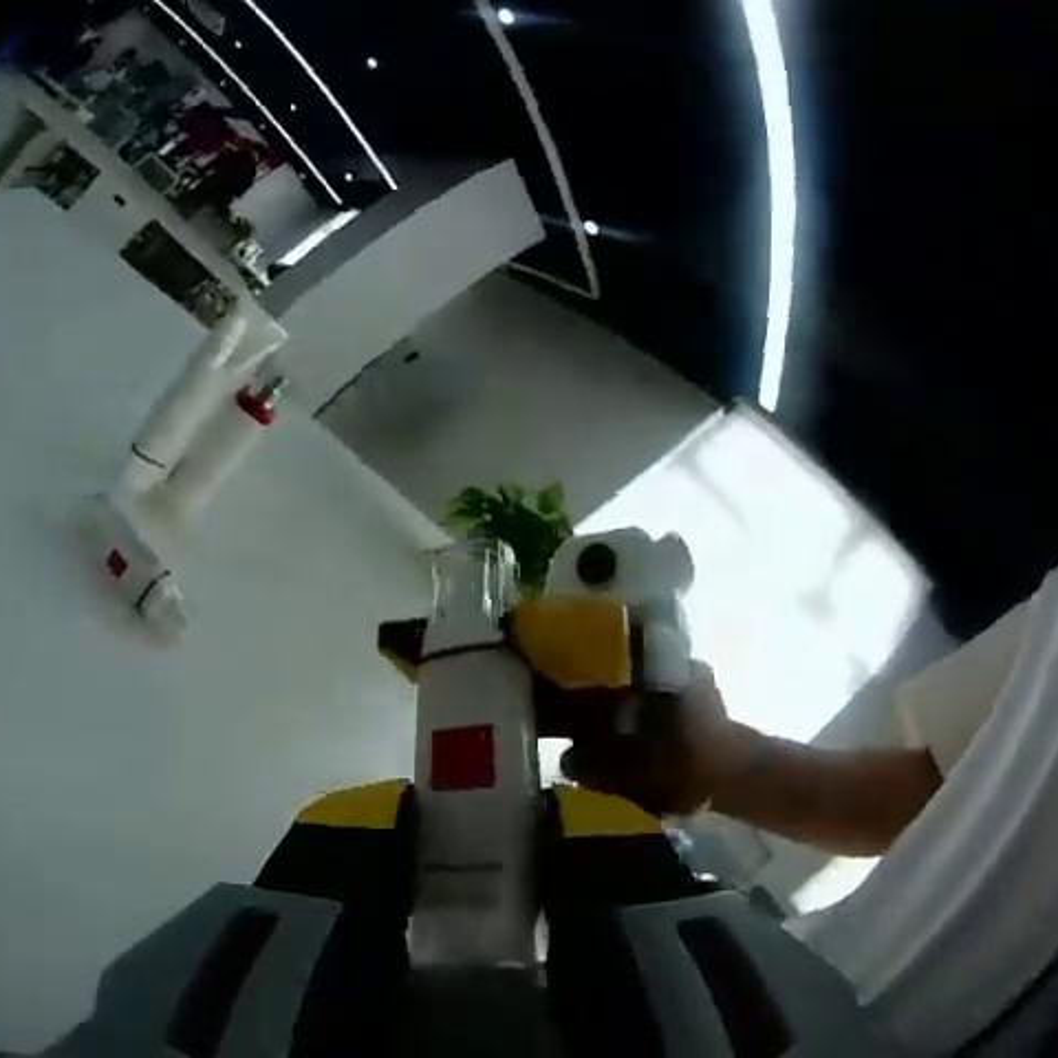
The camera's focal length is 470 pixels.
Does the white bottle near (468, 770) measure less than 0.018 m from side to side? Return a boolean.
False
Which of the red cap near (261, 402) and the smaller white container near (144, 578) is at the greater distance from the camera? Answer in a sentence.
Of the two, the red cap near (261, 402) and the smaller white container near (144, 578), the farther is the red cap.
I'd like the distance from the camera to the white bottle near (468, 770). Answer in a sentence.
The z-distance from the camera to the white bottle near (468, 770) is 0.10 m.
